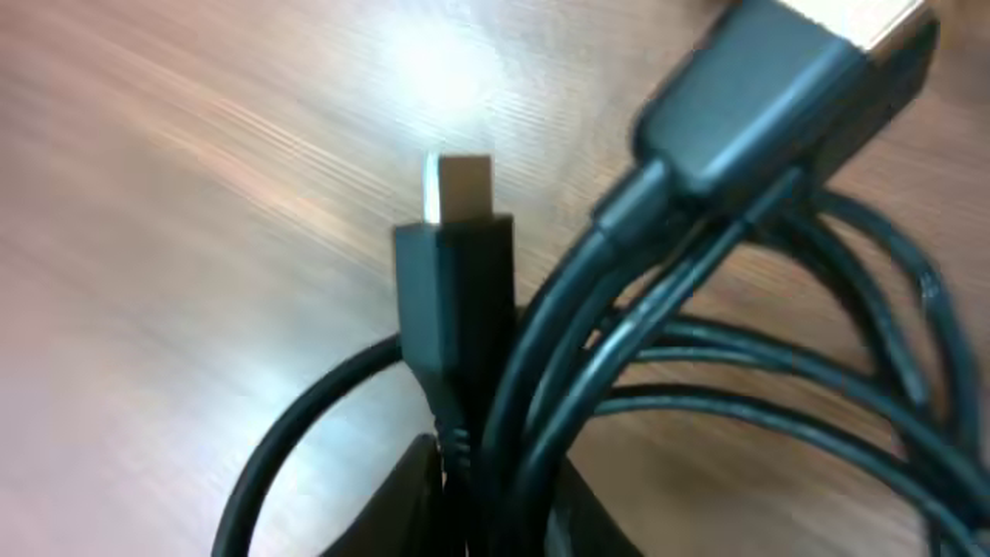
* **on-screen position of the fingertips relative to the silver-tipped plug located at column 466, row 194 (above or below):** below
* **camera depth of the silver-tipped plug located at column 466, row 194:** 7.7 cm
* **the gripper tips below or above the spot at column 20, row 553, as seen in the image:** above
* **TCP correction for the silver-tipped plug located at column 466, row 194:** left 0.3 cm, up 5.1 cm
